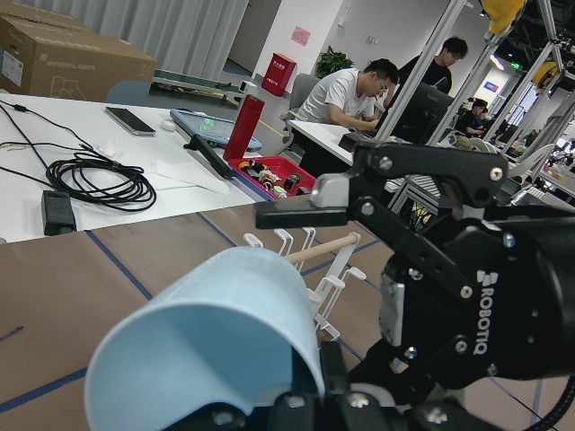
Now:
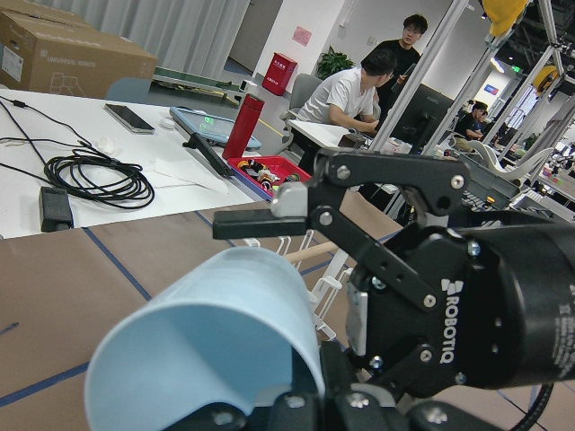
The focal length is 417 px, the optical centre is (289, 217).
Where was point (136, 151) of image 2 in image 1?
[137, 153]
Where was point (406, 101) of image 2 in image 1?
[406, 100]
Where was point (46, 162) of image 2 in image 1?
[48, 165]
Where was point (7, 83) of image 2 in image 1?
[7, 87]
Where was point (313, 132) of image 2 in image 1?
[313, 132]
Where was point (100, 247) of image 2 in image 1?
[103, 250]
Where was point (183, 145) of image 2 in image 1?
[184, 146]
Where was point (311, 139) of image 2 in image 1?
[311, 139]
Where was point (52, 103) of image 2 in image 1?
[53, 107]
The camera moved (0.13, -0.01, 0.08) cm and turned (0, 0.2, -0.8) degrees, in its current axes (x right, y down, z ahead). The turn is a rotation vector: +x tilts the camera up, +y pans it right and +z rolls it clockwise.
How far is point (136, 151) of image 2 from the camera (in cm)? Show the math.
In image 1: (137, 153)
Lens distortion: small
Without the rotation = (137, 153) rotated by (0, -0.2, 0.8) degrees = (136, 151)
Disparity in x = 136 − 136 = 0 px, too small to triangulate
Estimated depth ≈ 113.7 cm
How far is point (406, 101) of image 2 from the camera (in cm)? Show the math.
In image 1: (406, 100)
Lens distortion: small
Without the rotation = (406, 100) rotated by (0, -0.2, 0.8) degrees = (406, 102)
Disparity in y = 102 − 101 = 1 px, too small to triangulate
Estimated depth ≈ 125.3 cm
